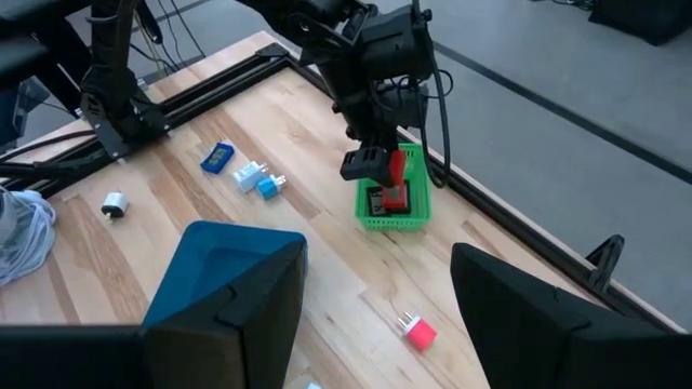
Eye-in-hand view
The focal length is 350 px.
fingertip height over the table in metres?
0.409 m

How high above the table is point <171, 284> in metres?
0.049 m

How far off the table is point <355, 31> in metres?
0.296 m

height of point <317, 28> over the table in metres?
0.309 m

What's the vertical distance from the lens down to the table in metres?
0.510 m

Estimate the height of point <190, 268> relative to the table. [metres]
0.026 m

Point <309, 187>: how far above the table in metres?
0.000 m

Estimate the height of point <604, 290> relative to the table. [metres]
0.021 m

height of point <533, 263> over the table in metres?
0.000 m

